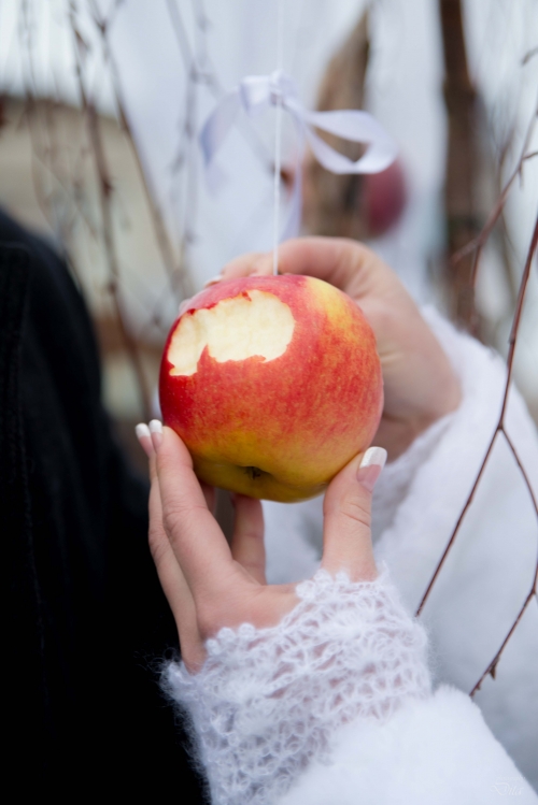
Q1. How far does the white ribbon lie from the point of view of this shot?
A) 31.8 cm
B) 91.9 cm
C) 54.1 cm
D) 156.1 cm
A1. A

Q2. How far is it from the red blurred object in background seen at x=384, y=199 over to the lace cuff seen at x=298, y=685?
A) 511.0 cm
B) 50.7 cm
C) 109.5 cm
D) 236.5 cm
A2. B

Q3. How far is the apple seen at x=271, y=384 from where the picture was taken?
A) 45.9 cm
B) 13.7 cm
C) 25.1 cm
A3. C

Q4. nearer the camera? the lace cuff or the red blurred object in background
A) the lace cuff
B) the red blurred object in background
A4. A

Q5. what's the real distance the white ribbon seen at x=306, y=120 to the spot at pixel x=354, y=98
A) 19.7 cm
B) 39.2 cm
A5. A

Q6. How far from the camera would you say the spot at pixel x=87, y=620 is?
A) 193.9 cm
B) 40.0 cm
C) 67.7 cm
D) 114.5 cm
A6. B

